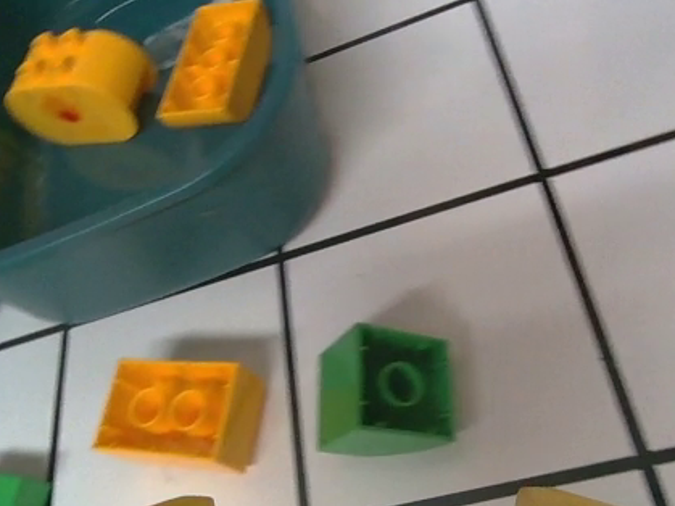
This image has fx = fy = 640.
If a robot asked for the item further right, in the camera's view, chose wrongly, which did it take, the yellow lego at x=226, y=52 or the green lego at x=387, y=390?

the yellow lego

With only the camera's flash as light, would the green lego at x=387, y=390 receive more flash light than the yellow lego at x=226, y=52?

yes

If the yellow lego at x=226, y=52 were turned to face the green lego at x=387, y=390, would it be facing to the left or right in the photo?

right

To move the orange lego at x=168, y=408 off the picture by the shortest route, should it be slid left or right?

left

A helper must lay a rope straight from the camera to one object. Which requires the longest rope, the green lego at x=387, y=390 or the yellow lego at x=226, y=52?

the yellow lego

